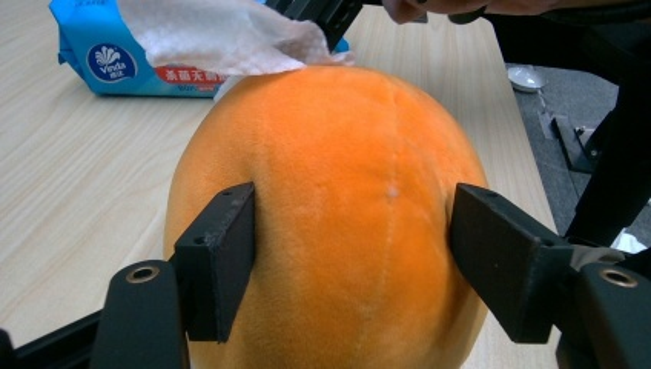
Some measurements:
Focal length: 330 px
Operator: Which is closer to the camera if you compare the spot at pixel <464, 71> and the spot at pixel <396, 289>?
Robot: spot at pixel <396, 289>
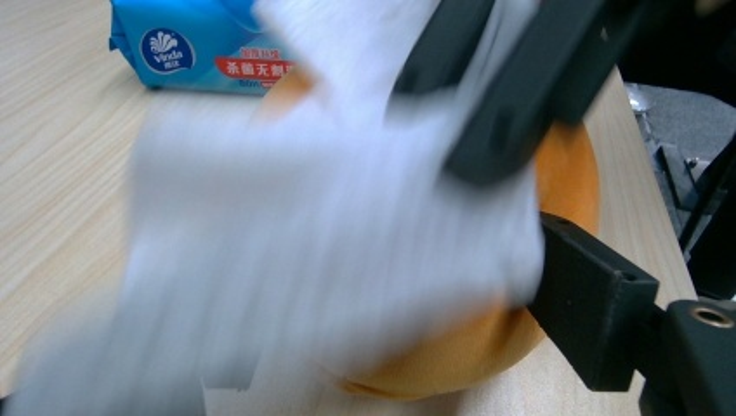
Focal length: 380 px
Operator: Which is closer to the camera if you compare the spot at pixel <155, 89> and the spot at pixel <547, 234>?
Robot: spot at pixel <547, 234>
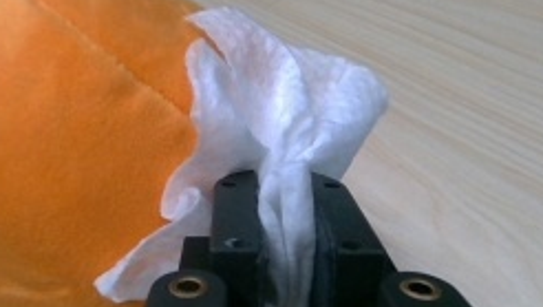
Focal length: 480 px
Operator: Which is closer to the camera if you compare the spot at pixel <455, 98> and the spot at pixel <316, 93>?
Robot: spot at pixel <316, 93>
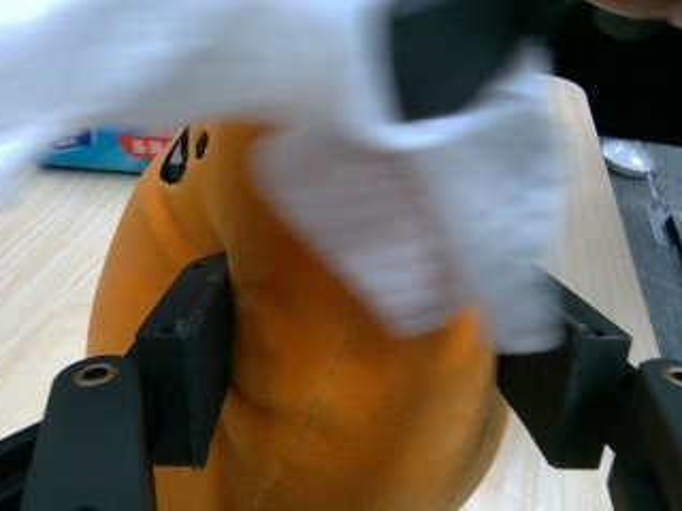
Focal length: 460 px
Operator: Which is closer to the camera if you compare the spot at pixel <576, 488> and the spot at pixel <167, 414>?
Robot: spot at pixel <167, 414>
